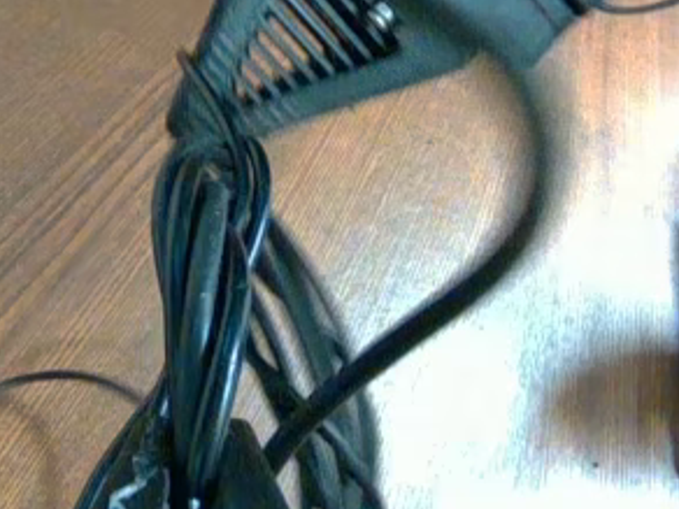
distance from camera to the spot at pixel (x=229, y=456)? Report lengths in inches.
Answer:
approx. 3.2 in
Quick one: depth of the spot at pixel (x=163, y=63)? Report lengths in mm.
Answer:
approx. 421 mm
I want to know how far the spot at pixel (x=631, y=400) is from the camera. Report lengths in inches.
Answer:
approx. 16.8 in
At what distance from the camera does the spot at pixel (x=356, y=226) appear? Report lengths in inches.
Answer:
approx. 16.3 in
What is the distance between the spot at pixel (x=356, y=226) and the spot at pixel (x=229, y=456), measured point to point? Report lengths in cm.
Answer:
approx. 33.4 cm
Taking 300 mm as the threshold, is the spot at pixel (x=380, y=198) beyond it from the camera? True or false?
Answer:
true
